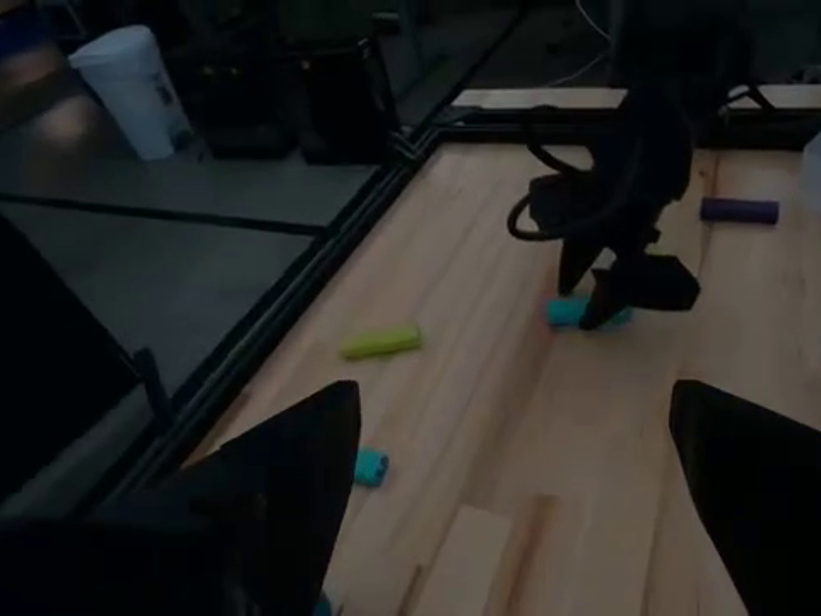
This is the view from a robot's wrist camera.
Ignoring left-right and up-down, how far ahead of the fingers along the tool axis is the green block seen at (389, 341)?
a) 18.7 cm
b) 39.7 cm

b

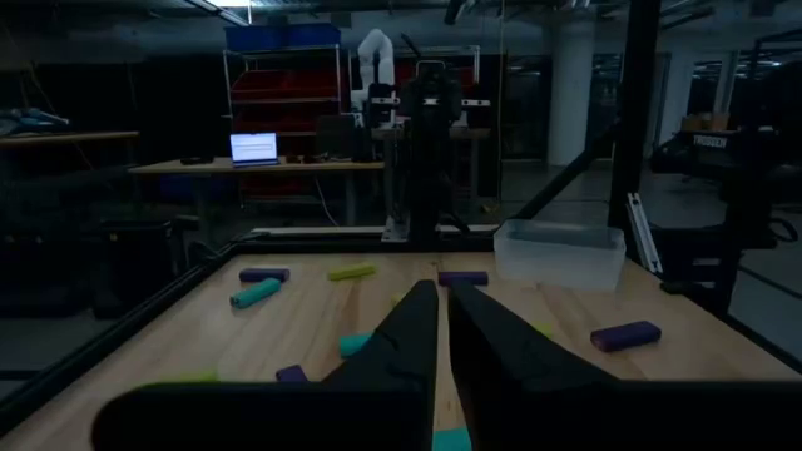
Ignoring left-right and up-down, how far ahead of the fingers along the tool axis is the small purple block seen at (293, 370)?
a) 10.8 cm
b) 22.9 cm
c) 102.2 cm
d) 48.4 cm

b

